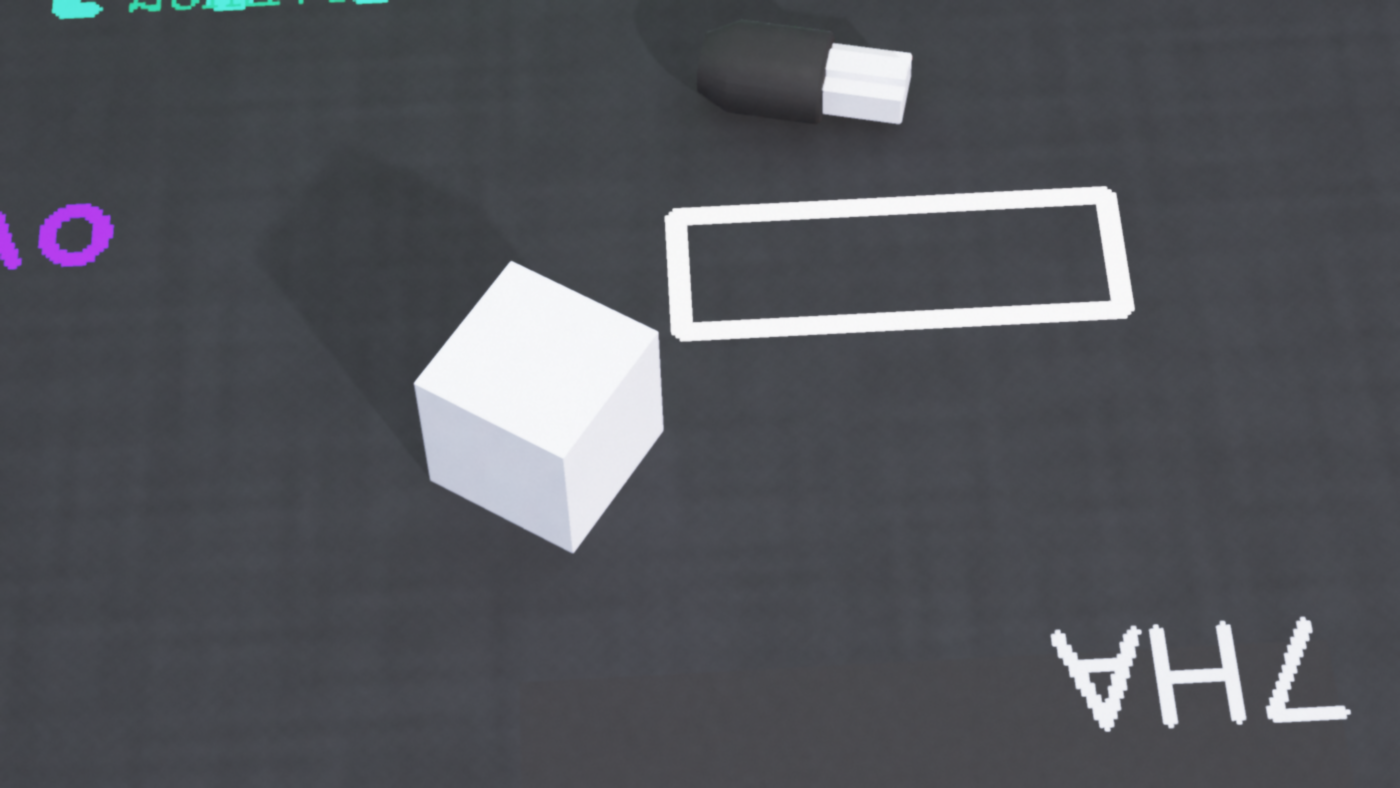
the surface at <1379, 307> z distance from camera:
55 centimeters
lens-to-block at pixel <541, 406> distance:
51 centimeters
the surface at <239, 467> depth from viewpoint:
54 centimeters
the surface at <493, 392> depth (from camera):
51 centimeters
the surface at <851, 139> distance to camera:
58 centimeters
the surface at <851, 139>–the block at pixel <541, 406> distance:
10 centimeters
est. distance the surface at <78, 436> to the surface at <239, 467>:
3 centimeters
